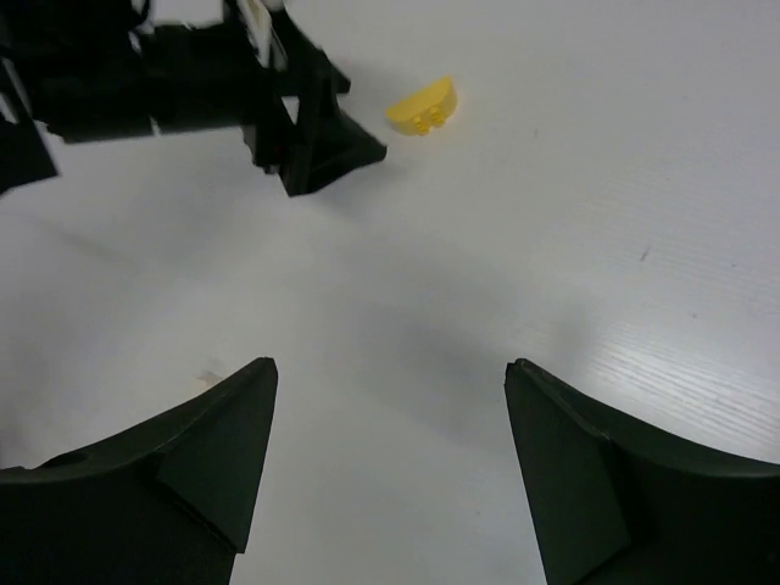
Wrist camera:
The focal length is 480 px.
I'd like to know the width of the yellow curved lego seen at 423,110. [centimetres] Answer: 3.2 centimetres.
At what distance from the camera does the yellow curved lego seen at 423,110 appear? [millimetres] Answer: 402 millimetres.
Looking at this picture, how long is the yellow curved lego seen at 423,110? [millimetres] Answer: 59 millimetres.
